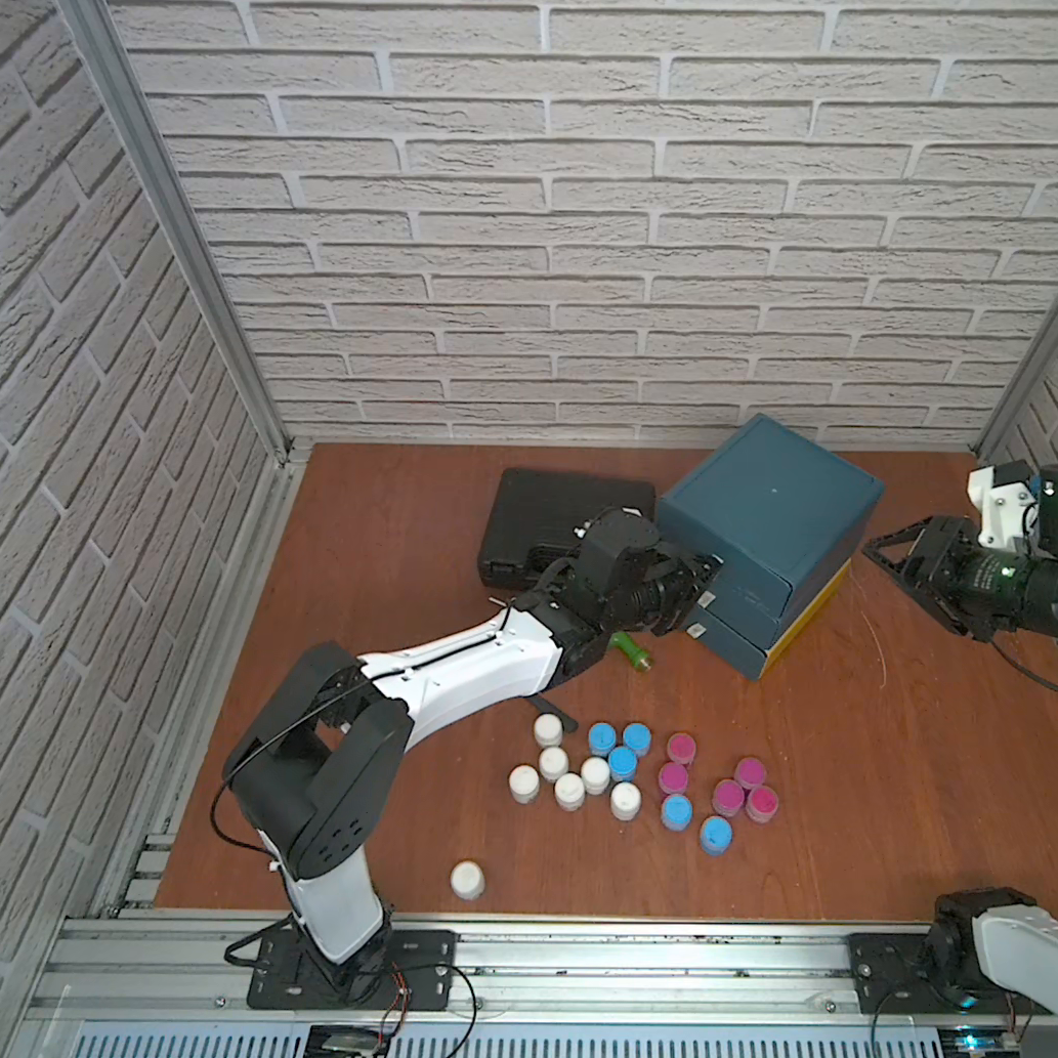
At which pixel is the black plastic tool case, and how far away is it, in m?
(518, 507), 1.088 m
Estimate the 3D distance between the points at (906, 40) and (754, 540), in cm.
56.6
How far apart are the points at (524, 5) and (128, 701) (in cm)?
90.0
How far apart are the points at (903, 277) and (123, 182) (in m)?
0.992
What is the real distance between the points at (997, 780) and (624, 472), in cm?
66.1
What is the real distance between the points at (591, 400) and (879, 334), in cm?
44.8
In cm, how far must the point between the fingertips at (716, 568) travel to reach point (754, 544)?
5.2
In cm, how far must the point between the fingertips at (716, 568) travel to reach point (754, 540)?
5.4
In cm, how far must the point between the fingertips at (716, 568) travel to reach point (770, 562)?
6.8
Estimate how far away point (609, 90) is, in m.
0.842
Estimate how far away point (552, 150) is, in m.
0.894
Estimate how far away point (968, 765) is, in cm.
89.9
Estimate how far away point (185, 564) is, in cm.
100.2
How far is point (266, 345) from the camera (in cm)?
112.3
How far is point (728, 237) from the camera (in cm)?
98.9
